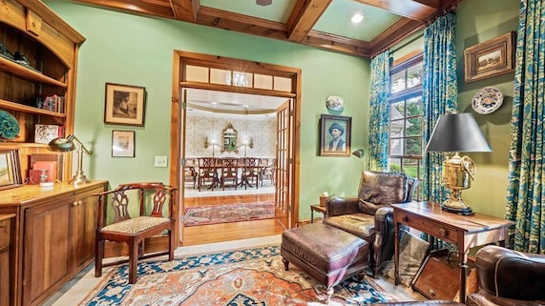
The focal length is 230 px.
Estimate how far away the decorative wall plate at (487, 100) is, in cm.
214.6
